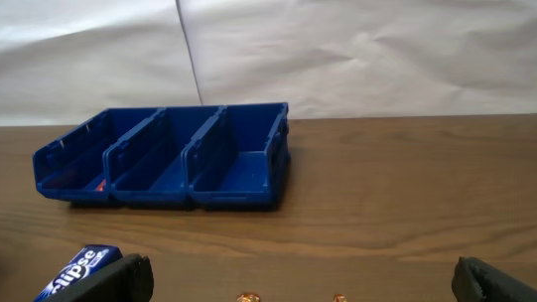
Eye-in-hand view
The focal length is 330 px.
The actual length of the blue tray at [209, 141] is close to 31.4 centimeters.
